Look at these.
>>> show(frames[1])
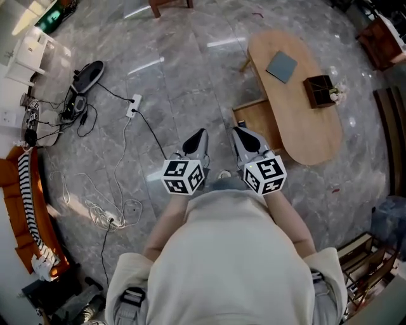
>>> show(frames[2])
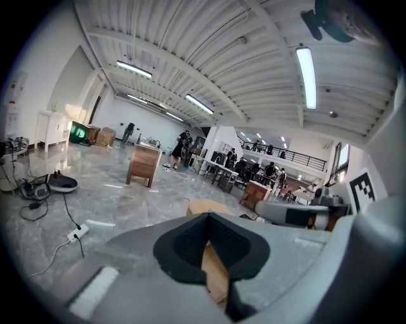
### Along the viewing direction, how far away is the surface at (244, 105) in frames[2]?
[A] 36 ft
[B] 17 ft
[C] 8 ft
C

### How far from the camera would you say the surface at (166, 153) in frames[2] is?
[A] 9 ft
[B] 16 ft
B

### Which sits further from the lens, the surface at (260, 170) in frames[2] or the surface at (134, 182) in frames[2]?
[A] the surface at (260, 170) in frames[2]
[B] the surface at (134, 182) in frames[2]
A

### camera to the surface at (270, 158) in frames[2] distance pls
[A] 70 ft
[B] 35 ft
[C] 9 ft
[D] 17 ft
D

